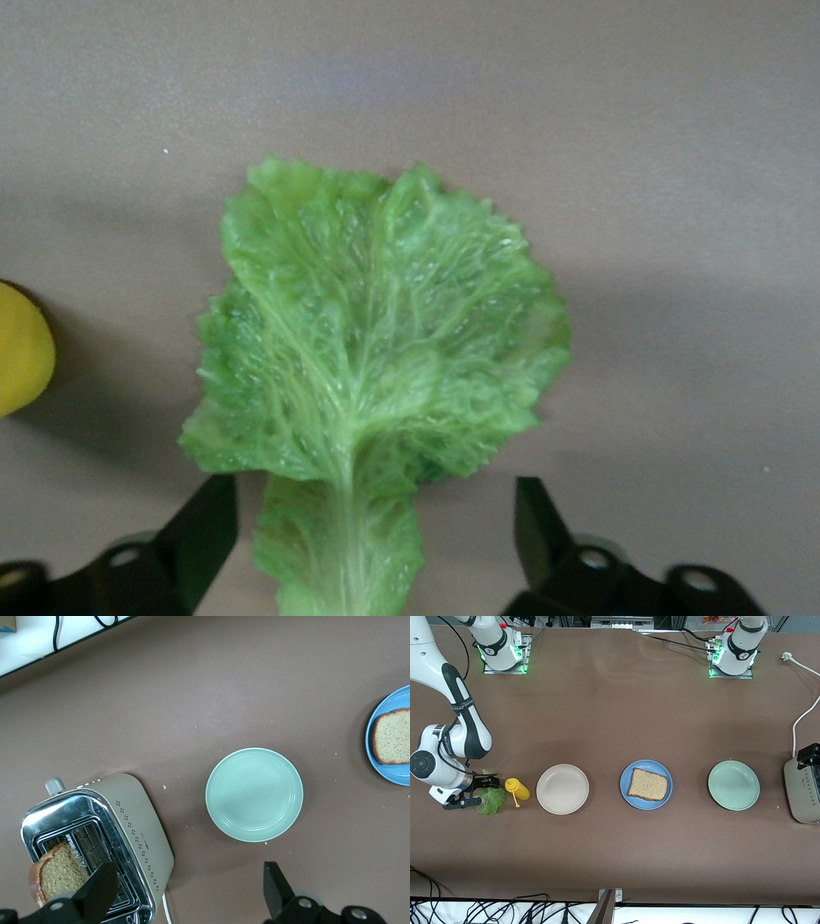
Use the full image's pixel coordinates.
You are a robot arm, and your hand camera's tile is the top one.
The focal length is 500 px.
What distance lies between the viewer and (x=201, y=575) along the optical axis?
126 mm

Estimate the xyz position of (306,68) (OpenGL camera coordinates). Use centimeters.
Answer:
(-3.3, 7.4, -15.2)

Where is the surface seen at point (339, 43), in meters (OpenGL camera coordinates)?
(-0.023, 0.082, -0.151)

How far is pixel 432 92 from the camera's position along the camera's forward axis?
0.504ft

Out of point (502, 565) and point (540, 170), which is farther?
point (502, 565)

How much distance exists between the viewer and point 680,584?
0.315ft

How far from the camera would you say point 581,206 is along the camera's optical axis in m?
0.16

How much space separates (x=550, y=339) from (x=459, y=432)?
44 mm

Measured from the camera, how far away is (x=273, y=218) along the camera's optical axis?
0.14 meters

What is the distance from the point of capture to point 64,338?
0.17 meters

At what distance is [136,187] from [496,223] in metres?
0.12

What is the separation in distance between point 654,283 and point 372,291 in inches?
3.72

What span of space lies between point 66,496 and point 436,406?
0.475 feet

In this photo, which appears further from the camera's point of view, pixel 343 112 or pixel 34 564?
pixel 34 564

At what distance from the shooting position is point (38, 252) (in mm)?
164

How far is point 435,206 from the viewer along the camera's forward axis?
0.15m
